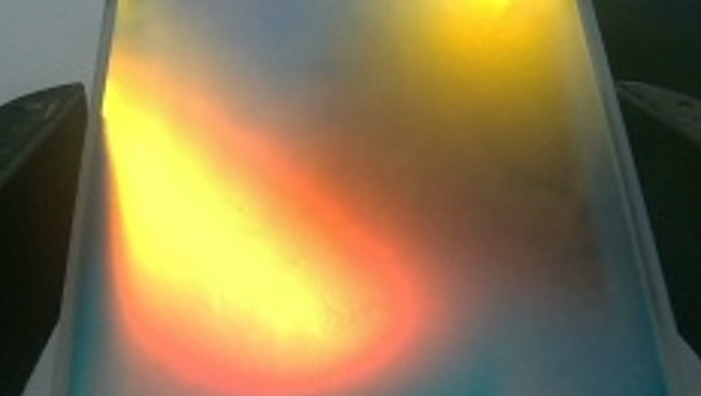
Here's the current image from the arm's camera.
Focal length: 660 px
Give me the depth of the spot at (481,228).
2.9 in
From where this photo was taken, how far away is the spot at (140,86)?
3.2 in
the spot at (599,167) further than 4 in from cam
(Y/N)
N
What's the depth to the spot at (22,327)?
3.0 in
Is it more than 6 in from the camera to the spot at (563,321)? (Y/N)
N
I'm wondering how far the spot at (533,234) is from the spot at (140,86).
2.0 in
